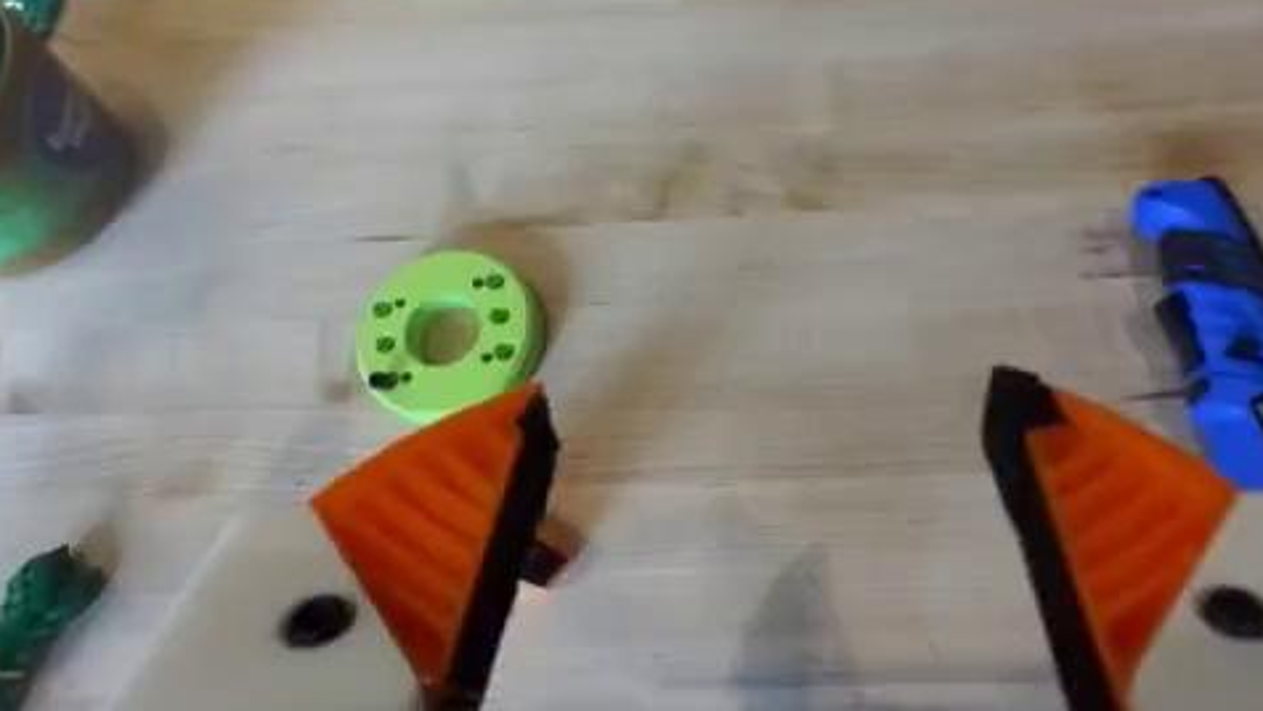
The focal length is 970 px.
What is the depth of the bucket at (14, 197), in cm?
51.2
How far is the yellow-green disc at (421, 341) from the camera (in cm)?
47.5
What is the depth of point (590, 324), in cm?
49.2
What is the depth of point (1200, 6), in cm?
52.1
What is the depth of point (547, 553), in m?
0.440
